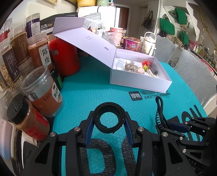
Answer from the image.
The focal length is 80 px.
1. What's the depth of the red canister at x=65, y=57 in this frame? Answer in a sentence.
It's 24.4 cm away.
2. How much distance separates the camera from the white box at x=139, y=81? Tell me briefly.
Roughly 25.5 cm.
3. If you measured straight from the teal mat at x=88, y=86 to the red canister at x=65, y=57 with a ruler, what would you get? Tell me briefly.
Somewhere around 13.6 cm.
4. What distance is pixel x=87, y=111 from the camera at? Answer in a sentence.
The depth is 20.4 cm.
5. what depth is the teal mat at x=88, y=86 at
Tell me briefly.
Estimated at 26.5 cm.
